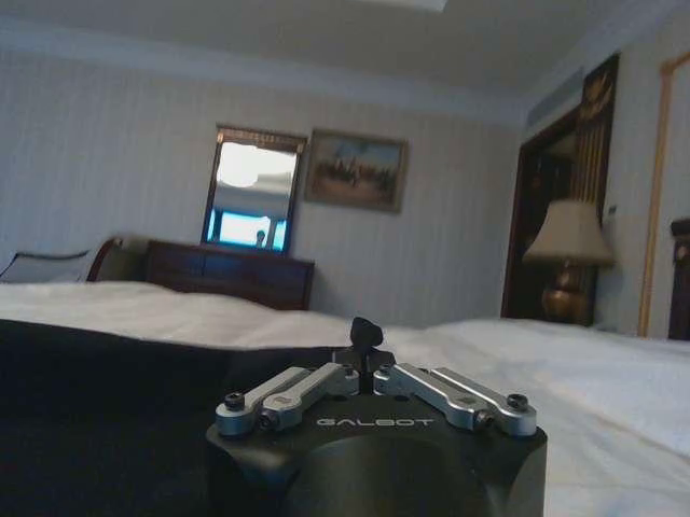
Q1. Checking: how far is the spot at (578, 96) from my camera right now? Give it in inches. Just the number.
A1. 106.9

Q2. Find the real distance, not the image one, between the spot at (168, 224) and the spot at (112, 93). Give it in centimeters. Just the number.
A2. 117.6

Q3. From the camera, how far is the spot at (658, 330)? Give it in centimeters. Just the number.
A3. 181.8

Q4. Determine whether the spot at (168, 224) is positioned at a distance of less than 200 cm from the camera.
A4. Nope

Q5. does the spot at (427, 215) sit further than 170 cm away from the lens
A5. Yep

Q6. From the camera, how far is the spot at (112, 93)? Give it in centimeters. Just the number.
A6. 340.0

